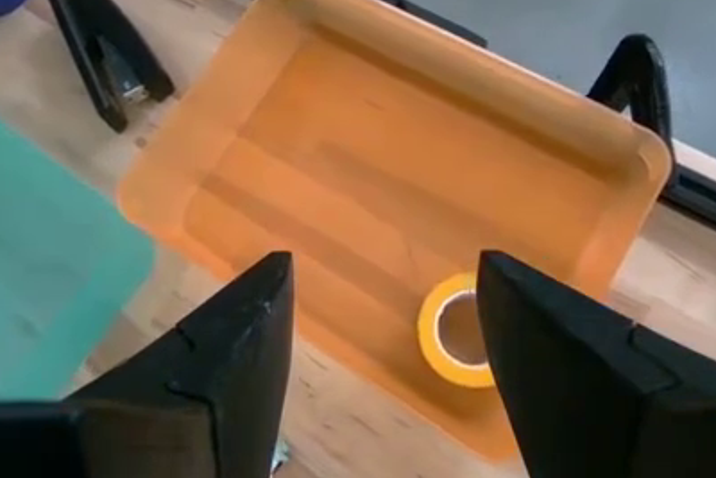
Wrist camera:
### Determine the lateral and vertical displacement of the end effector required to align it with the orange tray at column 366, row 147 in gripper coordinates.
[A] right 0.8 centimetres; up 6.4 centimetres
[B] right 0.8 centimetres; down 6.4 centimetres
B

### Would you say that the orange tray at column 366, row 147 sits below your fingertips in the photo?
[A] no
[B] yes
A

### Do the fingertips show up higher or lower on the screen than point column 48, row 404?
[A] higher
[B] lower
A

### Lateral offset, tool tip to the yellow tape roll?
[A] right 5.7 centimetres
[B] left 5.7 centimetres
A

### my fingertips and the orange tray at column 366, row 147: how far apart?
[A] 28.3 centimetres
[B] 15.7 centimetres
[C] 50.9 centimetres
A

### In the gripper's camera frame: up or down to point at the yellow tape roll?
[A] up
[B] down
B

